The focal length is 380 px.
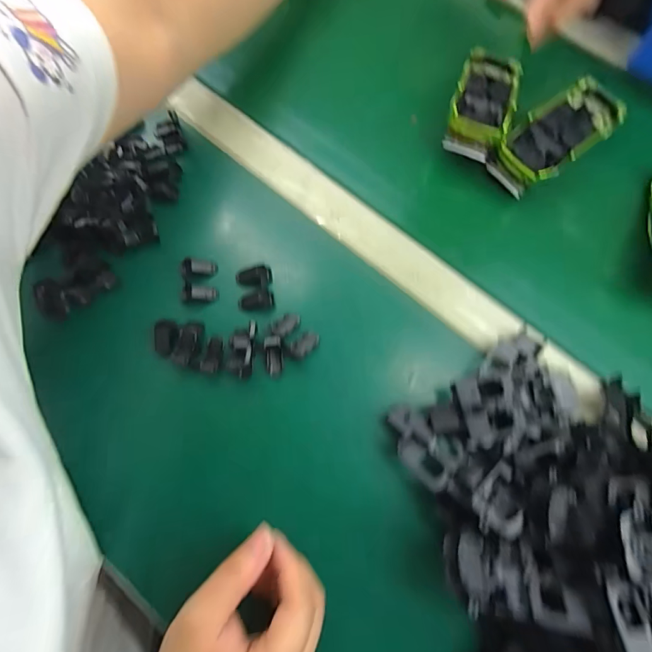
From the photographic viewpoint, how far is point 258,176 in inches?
13.69

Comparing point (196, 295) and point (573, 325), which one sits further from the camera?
point (573, 325)

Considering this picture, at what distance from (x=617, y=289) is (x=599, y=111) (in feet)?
0.557

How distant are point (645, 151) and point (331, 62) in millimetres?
438

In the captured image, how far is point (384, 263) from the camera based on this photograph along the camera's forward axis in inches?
12.96

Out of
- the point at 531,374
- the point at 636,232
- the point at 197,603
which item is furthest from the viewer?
the point at 636,232

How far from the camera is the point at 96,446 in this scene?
30.8cm

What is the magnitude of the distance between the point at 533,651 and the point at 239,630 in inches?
7.00

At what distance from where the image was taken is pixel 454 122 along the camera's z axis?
0.321m

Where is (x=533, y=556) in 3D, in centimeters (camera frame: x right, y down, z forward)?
(12.6, 14.0, 22.9)

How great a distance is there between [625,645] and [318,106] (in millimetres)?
718

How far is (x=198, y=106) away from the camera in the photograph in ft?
1.223

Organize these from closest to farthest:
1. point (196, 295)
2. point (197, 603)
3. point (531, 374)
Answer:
point (197, 603) < point (531, 374) < point (196, 295)

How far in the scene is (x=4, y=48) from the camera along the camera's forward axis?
193 millimetres

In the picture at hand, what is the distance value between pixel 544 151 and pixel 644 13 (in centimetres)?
22.3

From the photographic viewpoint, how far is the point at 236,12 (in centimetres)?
31.8

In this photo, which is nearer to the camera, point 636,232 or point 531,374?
point 531,374

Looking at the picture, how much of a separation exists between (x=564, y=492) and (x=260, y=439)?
0.765 ft

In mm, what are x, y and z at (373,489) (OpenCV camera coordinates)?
(37, 128, 296)

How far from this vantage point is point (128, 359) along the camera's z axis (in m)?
0.322

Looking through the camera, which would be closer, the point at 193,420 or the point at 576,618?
the point at 576,618

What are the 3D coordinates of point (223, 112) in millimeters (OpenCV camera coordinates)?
(-100, -209, 370)

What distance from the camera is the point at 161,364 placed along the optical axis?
0.329 m
